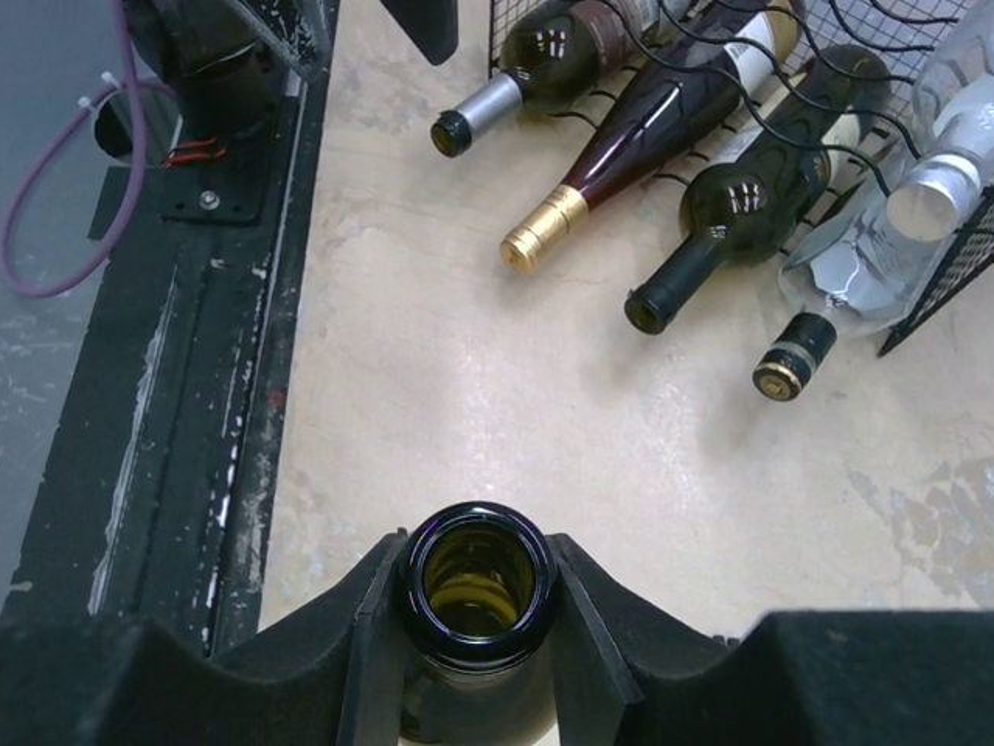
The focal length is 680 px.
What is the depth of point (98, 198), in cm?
48.6
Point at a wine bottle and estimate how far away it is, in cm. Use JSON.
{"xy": [676, 101], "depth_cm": 47.5}
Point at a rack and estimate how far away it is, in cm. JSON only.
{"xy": [991, 233], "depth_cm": 36.5}
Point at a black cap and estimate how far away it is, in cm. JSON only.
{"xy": [789, 364], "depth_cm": 38.6}
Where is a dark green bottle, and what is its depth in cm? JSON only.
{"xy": [749, 198], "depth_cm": 43.0}
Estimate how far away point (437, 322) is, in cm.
46.6
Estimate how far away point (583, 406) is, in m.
0.444
